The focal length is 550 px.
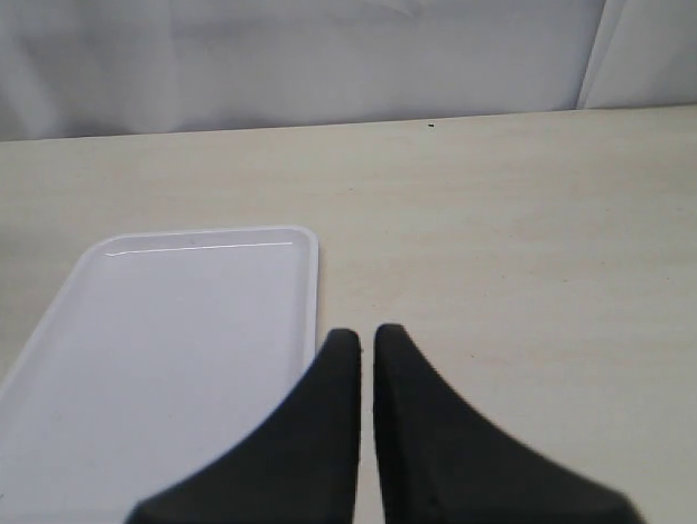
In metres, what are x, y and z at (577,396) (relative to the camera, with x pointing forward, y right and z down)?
(0.344, 0.140, 0.082)

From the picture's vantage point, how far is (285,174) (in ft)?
1.91

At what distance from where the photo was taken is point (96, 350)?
0.39 metres

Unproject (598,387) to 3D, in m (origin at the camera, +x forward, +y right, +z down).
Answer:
(0.349, 0.155, 0.077)

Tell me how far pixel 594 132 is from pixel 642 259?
237 millimetres

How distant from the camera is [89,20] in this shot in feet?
1.97

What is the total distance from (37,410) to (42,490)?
0.06 metres

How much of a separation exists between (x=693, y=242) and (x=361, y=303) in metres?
0.28

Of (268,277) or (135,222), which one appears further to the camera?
(135,222)

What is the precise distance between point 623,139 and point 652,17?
133 mm

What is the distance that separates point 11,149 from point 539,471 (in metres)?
0.75

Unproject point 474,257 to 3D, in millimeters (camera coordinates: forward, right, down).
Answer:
(455, 104, -4)

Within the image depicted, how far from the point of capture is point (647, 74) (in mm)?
637

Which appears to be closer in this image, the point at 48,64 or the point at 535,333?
the point at 535,333

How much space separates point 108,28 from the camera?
60.5 centimetres

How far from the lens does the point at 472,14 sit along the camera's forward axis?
59.7cm

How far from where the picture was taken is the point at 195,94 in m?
0.66

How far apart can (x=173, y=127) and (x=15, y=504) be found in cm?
48.5

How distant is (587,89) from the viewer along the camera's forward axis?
65.0cm

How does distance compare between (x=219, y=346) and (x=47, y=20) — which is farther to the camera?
(x=47, y=20)

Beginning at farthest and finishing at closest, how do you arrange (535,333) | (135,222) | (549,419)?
1. (135,222)
2. (535,333)
3. (549,419)

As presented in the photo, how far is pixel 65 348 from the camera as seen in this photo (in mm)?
396

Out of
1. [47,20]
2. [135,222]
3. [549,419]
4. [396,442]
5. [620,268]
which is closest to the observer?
[396,442]
